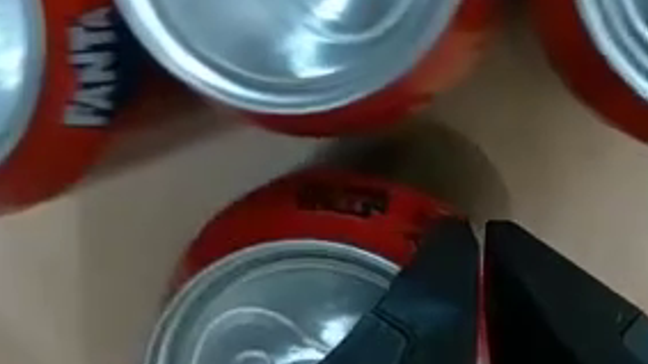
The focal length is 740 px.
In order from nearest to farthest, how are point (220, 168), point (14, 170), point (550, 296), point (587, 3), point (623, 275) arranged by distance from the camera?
point (550, 296) → point (587, 3) → point (14, 170) → point (623, 275) → point (220, 168)

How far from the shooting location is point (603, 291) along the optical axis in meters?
0.078

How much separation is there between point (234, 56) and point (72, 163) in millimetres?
39

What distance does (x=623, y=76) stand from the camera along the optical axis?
0.100 metres

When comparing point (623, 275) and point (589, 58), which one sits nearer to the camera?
point (589, 58)

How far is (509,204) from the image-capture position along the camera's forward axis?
240 mm

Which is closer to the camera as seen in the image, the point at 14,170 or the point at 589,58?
the point at 589,58

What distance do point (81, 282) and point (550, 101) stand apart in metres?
0.201

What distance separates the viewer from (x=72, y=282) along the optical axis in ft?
1.043

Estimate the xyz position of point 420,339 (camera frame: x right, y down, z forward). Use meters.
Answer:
(0.009, 0.015, 0.069)

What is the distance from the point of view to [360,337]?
0.071 m

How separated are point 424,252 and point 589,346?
1.13 inches

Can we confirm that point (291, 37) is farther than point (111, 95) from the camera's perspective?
No

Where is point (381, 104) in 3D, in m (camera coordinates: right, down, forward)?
(0.009, -0.012, 0.113)

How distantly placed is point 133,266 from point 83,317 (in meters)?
0.032

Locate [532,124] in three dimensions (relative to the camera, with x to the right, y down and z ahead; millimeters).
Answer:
(68, -18, 234)

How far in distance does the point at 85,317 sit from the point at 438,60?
0.248m

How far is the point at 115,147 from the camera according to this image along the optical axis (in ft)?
0.457

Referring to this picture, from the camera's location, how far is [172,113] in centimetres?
15.2

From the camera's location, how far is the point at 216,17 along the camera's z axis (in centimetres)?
11.3

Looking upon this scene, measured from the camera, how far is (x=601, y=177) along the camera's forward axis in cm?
22.9

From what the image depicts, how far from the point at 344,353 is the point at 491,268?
0.029 metres

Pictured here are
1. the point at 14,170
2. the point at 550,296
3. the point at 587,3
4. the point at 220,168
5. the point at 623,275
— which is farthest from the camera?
the point at 220,168
